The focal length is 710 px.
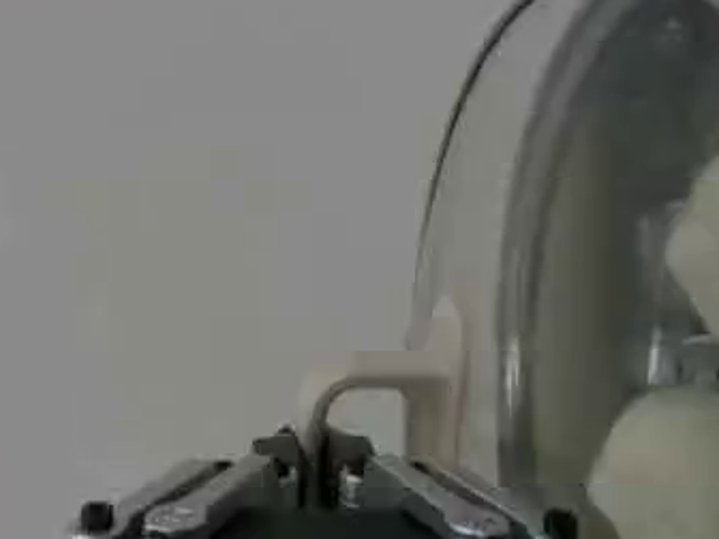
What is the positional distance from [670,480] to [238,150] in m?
0.33

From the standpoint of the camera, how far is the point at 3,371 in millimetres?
464

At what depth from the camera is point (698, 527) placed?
255 millimetres

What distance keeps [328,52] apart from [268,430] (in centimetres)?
26.1

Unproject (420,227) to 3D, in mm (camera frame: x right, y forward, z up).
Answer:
(40, 484, 28)

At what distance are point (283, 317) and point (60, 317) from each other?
0.508ft

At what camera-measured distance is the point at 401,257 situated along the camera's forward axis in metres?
0.48

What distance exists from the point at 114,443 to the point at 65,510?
0.06 metres

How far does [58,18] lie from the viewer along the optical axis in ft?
1.54

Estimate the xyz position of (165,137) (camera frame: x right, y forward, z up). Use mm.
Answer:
(-134, 476, 91)

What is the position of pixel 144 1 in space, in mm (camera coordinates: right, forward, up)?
(-150, 474, 187)

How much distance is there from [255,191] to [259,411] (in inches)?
5.92

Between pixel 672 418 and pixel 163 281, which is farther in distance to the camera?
pixel 163 281

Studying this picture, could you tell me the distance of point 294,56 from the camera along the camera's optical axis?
0.48m

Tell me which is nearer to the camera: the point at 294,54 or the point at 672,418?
the point at 672,418

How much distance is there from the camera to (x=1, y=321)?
465 millimetres

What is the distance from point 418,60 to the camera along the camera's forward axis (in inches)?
19.15

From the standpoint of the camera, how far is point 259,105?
480 mm

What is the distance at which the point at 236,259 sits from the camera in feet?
1.57

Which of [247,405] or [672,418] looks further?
[247,405]

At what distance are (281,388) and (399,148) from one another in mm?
181
